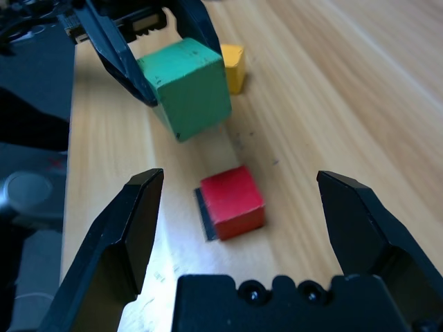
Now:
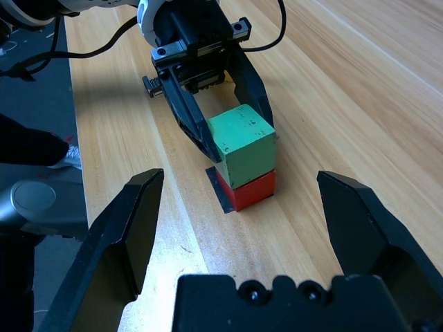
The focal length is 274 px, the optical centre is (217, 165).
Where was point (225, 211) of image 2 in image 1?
[208, 239]
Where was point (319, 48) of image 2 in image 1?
[336, 63]
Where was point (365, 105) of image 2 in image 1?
[378, 134]
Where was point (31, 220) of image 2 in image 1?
[22, 214]
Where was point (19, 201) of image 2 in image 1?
[13, 193]
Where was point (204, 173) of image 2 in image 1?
[191, 193]
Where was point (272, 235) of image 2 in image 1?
[254, 273]
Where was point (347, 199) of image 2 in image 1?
on the gripper
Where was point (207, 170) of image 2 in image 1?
[194, 191]
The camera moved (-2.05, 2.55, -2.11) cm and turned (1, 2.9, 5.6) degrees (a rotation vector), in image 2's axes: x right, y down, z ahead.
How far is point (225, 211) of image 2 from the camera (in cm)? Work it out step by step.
Same point in image 1: (208, 239)
Lens distortion: small
Without the rotation = (208, 239) rotated by (-1, -2.9, -5.6) degrees = (202, 246)
Shift in y = 246 - 211 = 35 px
Pixels from centre = 246 - 165 = 81 px
Depth = (focal length * move down - pixels from centre * move ahead) / shift = (274 * 2.55 - 81 * (-2.11)) / 35 = (698.7 - (-170.91)) / 35 = 869.61 / 35 = 24.8 cm
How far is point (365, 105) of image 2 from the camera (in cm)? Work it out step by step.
Same point in image 1: (378, 134)
Lens distortion: small
Without the rotation = (378, 134) rotated by (-1, -2.9, -5.6) degrees = (356, 125)
Shift in y = 125 - 105 = 20 px
Pixels from centre = 125 - 165 = -40 px
Depth = (focal length * move down - pixels from centre * move ahead) / shift = (274 * 2.55 - (-40) * (-2.11)) / 20 = (698.7 - 84.4) / 20 = 614.3 / 20 = 30.7 cm
